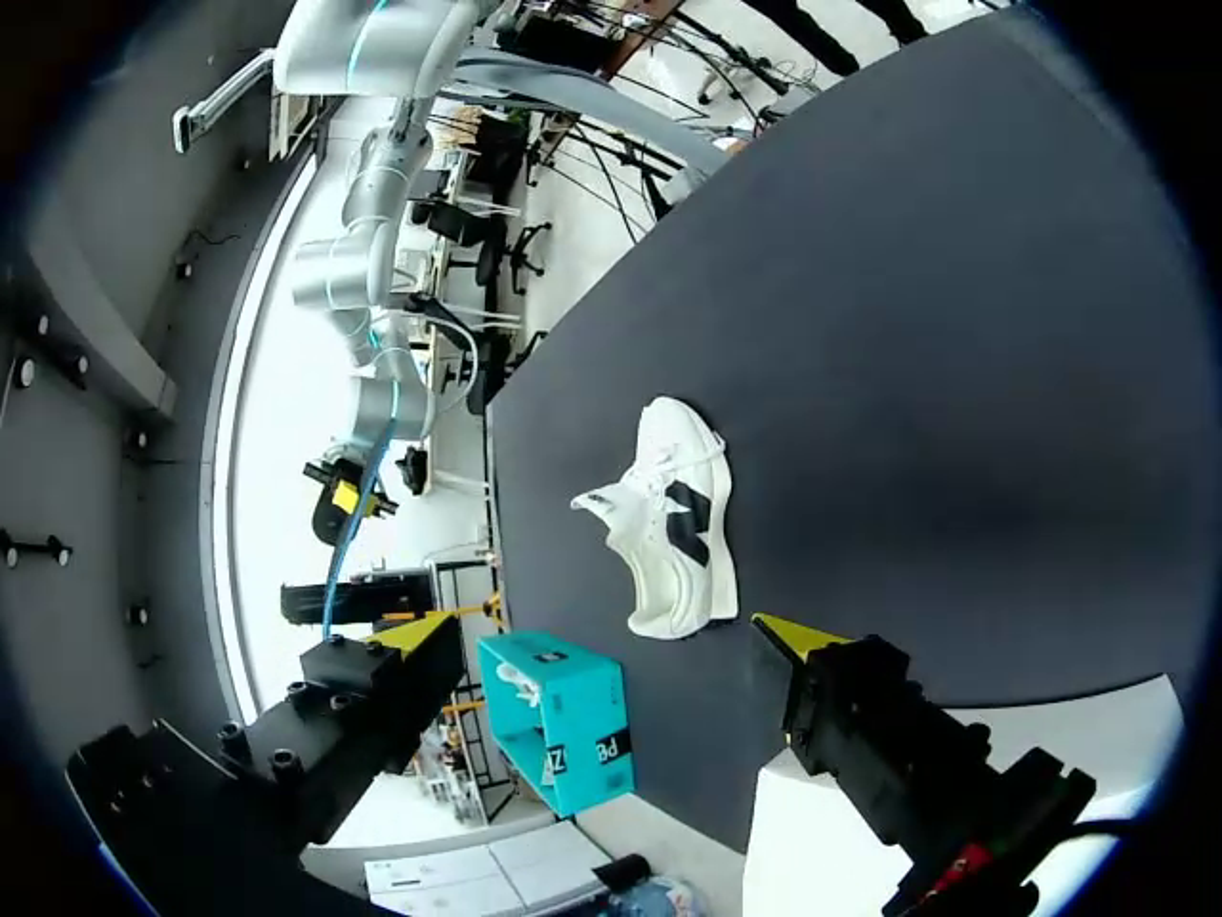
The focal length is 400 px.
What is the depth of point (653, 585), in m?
0.43
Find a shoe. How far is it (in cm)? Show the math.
Location: (663, 514)
Endpoints: (611, 547), (730, 491)
Size in pixels = √((730 - 611)² + (547 - 491)²) = 132 px
Physical size ≈ 15.1 cm
Distance from the camera = focal length × physical size / size in pixels = 400 × 15.1 / 132 = 45.8 cm
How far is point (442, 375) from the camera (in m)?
2.96
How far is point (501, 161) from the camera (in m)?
2.95
